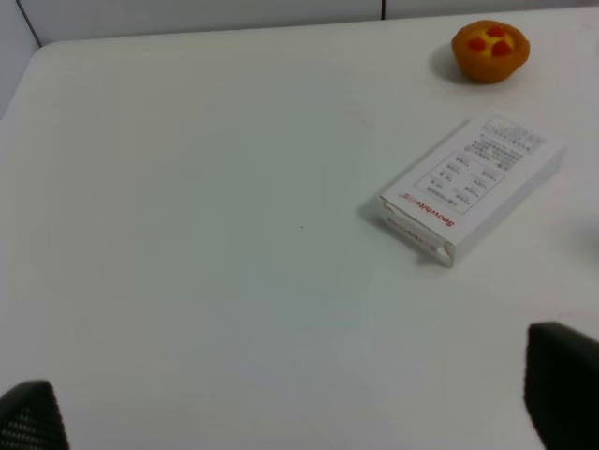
the box at (x=473, y=187) camera range: 45.7 centimetres
gripper opening for the box at (x=473, y=187): 8.2 centimetres
